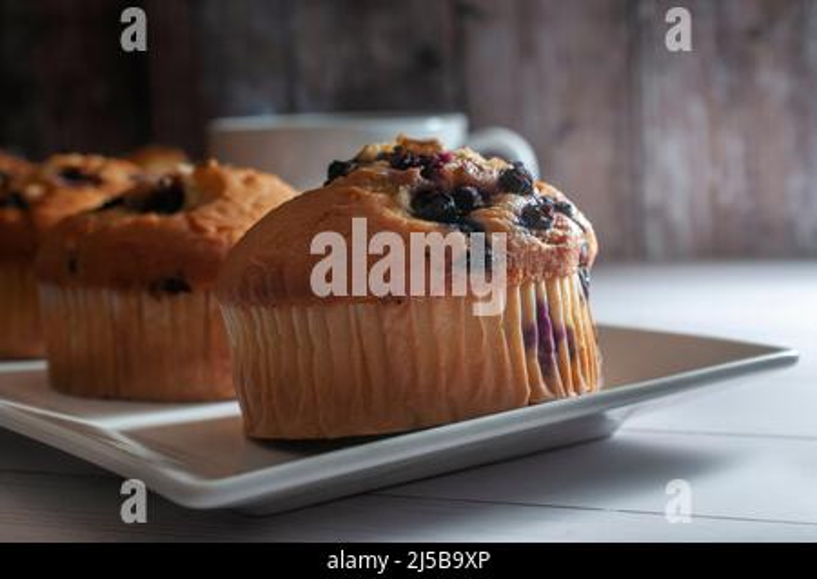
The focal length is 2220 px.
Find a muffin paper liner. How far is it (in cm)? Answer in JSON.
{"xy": [407, 360], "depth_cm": 44.8}
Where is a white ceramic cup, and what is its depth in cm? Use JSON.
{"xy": [345, 138], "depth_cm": 69.0}
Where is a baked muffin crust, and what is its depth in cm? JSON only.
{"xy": [407, 211], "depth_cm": 45.7}
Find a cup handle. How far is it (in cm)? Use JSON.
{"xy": [505, 146], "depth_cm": 71.0}
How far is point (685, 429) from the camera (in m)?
0.48
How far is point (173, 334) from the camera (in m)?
0.52
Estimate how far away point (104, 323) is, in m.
0.53
